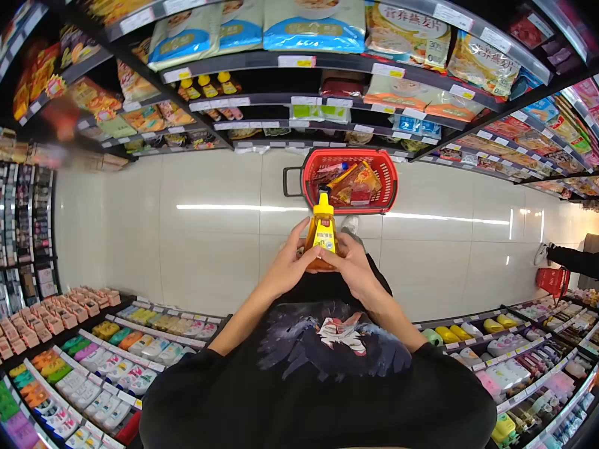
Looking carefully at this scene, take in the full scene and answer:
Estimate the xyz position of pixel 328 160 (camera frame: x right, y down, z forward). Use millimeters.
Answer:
(149, -329, 1153)

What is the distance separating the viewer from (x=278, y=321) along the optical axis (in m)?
0.349

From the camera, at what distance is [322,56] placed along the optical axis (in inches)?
22.84

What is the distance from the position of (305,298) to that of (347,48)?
0.927 metres

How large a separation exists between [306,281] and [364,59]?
869 millimetres

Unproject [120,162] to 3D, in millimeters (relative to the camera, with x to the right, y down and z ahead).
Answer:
(-1278, -451, 1232)

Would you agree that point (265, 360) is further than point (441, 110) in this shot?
No

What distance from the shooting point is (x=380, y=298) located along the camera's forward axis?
14.89 inches

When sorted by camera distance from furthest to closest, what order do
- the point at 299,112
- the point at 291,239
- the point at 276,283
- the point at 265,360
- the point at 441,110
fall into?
1. the point at 299,112
2. the point at 441,110
3. the point at 291,239
4. the point at 276,283
5. the point at 265,360

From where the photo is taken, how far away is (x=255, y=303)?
14.95 inches

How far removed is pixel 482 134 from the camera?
28.92 inches

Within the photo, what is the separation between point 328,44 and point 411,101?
0.402m

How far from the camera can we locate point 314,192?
4.389 ft

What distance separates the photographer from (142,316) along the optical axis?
47.39 inches

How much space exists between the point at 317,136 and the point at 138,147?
1197mm

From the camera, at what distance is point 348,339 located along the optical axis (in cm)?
31.2

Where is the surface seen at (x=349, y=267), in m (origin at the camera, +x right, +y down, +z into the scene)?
(0.089, 0.075, 0.395)

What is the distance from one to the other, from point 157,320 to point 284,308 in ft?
4.346

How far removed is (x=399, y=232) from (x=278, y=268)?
3.904 ft

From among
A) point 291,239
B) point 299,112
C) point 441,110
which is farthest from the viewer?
point 299,112

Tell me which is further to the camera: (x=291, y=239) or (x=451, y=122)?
(x=451, y=122)

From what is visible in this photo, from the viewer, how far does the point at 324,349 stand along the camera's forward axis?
285mm
